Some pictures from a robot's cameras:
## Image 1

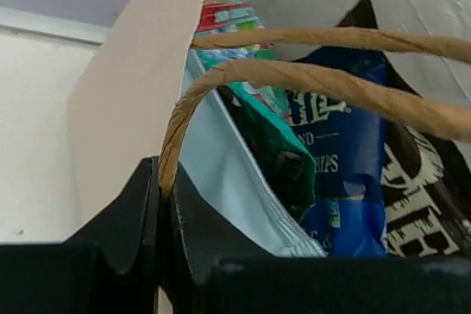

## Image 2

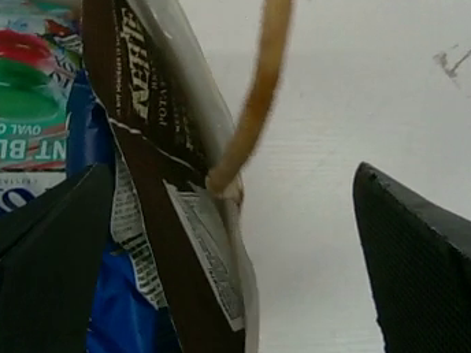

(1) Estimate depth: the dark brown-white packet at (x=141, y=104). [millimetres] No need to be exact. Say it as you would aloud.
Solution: Two hundred thirty-three millimetres.
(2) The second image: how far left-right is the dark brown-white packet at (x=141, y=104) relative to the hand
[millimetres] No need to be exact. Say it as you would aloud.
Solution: Left: thirty-nine millimetres.
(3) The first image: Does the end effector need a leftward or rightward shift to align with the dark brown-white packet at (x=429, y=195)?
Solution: Right.
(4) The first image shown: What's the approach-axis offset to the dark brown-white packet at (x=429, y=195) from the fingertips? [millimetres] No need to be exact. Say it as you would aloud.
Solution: Forty-nine millimetres.
